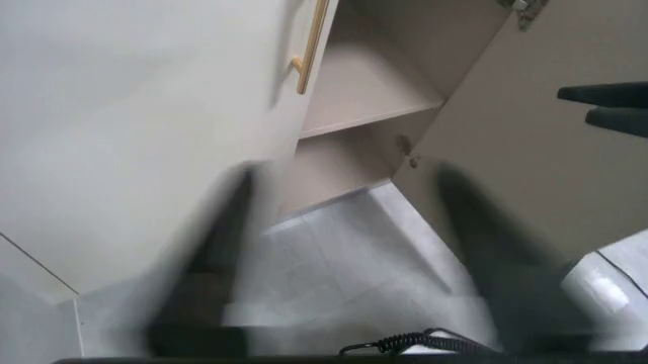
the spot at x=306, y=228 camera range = 87.4 cm
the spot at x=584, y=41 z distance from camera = 47.6 cm
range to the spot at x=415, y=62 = 73.1 cm
